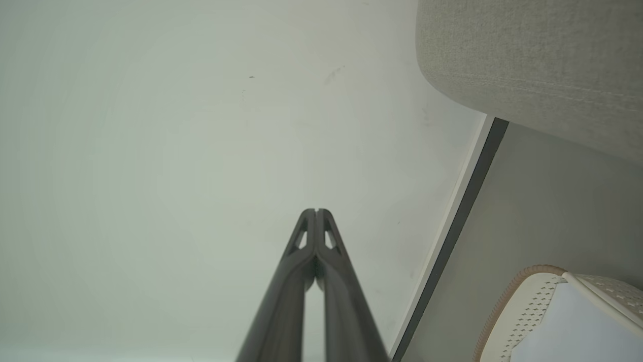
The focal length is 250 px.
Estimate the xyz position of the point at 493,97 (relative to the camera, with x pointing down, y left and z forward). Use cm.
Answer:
(-8.3, -17.1, 25.1)

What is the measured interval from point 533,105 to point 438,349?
86.6 centimetres

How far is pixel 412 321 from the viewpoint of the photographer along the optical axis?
2.715 feet

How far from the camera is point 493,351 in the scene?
1.293 feet

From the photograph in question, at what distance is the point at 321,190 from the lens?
61.8 cm

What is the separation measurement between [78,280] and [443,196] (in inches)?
42.31

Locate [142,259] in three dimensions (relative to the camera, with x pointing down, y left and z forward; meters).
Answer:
(0.220, 0.507, 0.666)

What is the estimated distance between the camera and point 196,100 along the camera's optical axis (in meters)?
0.523

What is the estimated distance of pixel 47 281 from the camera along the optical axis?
0.665 m

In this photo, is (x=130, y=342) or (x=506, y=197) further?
(x=130, y=342)

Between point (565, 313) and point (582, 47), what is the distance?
423 mm

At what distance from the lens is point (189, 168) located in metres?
0.577

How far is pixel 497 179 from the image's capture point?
2.026 feet

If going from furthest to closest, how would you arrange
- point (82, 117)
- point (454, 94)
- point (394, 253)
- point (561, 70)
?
1. point (394, 253)
2. point (82, 117)
3. point (454, 94)
4. point (561, 70)

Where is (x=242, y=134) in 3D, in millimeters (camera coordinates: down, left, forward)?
(-102, 177, 555)

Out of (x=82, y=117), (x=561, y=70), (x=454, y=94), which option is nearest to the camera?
(x=561, y=70)

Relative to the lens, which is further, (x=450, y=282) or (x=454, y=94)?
(x=450, y=282)

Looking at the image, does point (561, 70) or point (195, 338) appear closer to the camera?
point (561, 70)

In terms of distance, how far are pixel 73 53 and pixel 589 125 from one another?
76.8cm

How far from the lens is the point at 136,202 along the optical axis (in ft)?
1.969

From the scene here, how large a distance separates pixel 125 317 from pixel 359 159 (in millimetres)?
897

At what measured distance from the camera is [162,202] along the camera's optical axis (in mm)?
605

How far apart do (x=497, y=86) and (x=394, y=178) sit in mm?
393
